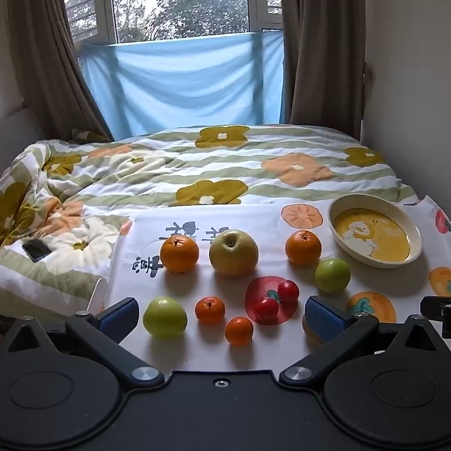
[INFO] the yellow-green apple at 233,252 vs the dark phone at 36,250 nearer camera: yellow-green apple
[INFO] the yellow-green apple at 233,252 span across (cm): 7.3
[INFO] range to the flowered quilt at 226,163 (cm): 107.1
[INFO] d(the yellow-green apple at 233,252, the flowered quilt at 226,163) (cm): 78.5
